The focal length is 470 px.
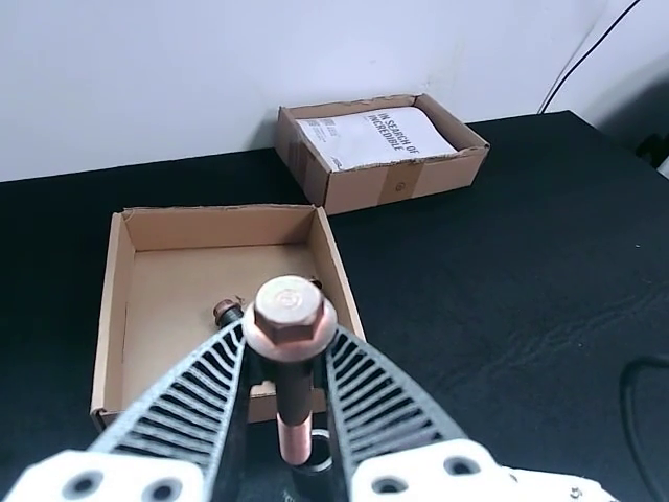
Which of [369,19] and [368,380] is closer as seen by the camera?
[368,380]

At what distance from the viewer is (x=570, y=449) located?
1.044 feet

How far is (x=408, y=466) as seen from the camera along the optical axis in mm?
73

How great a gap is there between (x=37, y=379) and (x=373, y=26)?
0.414 metres

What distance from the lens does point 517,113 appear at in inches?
27.88

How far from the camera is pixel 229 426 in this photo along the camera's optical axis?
9.2cm

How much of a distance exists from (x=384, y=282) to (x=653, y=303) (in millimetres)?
272

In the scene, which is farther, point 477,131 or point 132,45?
point 477,131

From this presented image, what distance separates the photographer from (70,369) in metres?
0.286

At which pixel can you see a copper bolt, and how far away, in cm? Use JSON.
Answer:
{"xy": [289, 310], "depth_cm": 11.2}

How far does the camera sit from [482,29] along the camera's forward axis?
0.554m

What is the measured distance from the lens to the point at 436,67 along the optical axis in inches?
22.03

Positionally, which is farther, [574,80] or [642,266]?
[574,80]

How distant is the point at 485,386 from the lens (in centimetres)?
33.8

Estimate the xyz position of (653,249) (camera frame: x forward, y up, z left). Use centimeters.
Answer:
(51.6, -0.6, -35.7)

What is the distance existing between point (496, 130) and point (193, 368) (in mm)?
615

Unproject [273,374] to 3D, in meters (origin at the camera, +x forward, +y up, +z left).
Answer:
(0.117, -0.032, 0.013)

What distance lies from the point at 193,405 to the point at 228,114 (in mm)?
400
